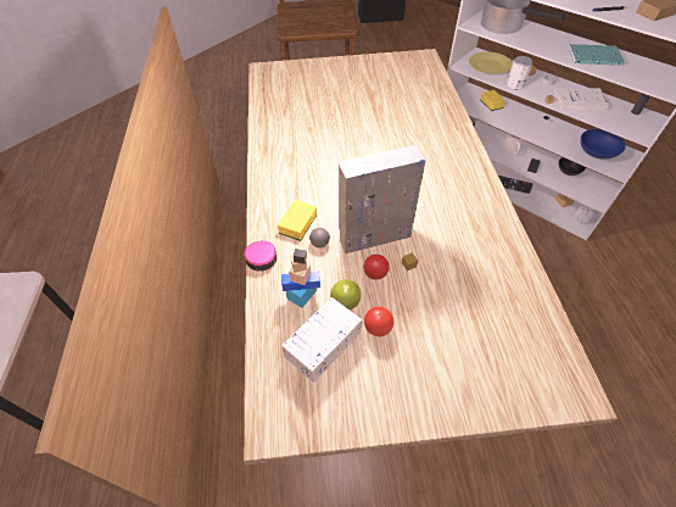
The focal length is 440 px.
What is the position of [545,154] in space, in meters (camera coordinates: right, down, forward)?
(0.996, -0.476, 2.143)

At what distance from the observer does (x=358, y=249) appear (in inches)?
47.49

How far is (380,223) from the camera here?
3.774 feet

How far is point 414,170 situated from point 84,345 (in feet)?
2.574

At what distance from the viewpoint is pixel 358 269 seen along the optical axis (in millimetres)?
1171

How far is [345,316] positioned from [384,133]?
30.50 inches

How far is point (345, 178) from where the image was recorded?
995mm

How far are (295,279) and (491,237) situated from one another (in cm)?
57.7

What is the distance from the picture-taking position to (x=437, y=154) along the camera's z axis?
57.43 inches

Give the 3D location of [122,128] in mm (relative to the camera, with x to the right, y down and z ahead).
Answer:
(-1284, -743, 2606)

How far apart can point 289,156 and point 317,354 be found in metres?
0.748

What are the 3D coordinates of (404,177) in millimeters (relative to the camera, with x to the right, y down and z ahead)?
(158, -179, 1045)

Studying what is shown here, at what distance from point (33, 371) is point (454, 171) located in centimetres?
172.5

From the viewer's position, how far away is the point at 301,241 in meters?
1.233

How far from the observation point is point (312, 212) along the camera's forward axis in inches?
49.21

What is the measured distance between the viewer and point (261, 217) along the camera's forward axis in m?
1.292

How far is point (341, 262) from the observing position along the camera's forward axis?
1.187 metres

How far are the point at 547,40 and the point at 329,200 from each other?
1.163 meters
